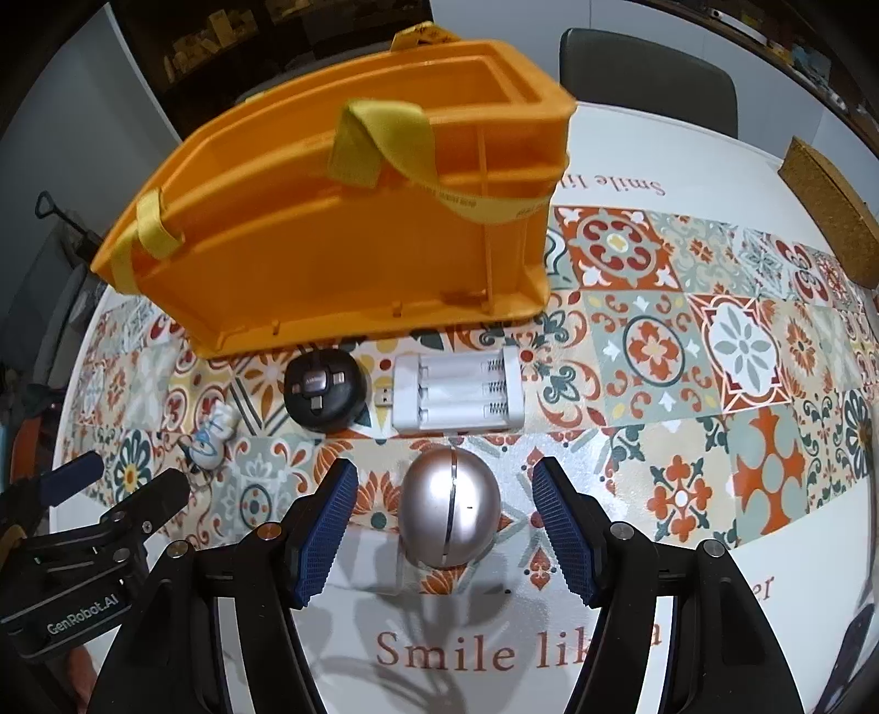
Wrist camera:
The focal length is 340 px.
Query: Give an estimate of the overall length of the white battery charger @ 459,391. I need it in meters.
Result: I'd guess 0.075 meters.
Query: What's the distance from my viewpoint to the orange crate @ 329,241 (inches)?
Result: Roughly 6.0 inches from the viewpoint.
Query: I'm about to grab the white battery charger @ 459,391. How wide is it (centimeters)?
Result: Probably around 4.9 centimeters.
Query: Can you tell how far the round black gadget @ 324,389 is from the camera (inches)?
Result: Close to 7.5 inches.
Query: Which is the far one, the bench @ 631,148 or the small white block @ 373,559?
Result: That's the bench.
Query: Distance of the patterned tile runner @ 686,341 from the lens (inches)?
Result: Roughly 7.8 inches from the viewpoint.
